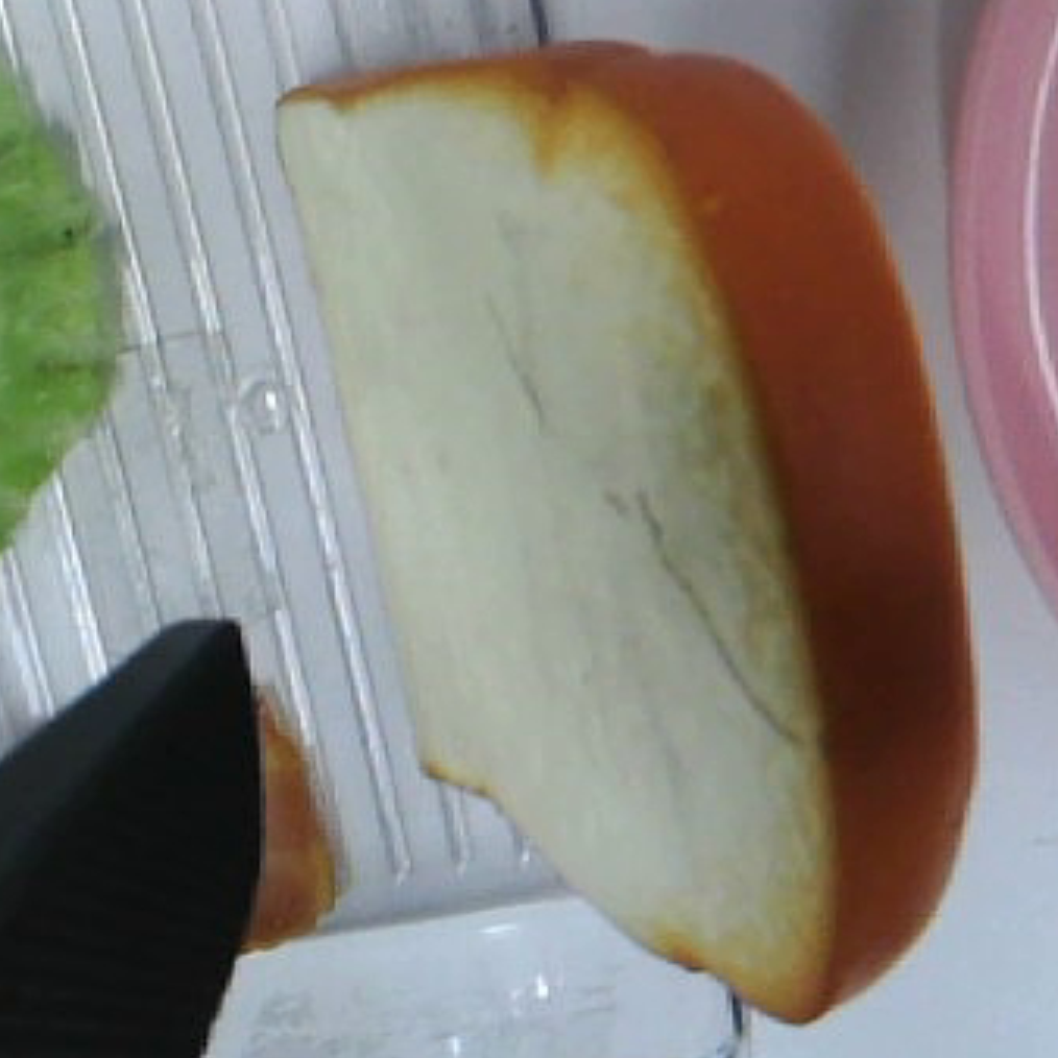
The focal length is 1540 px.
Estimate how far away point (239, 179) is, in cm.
25.2
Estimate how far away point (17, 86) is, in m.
0.253
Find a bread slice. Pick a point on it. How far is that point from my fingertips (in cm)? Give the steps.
Where the fingertips would meet: at (658, 721), depth ≈ 12.1 cm
Bread slice: at (627, 370), depth ≈ 14.2 cm
Forward = object depth - fingertip depth = 14.2 - 12.1 = 2.1 cm
Right of the fingertips ≈ -0.3 cm
Down from the fingertips ≈ -2.7 cm
Distance = sqrt(forward^2 + right^2 + down^2) = sqrt(2.1^2 + (-0.3)^2 + (-2.7)^2) = 3.4 cm
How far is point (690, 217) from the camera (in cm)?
13.1
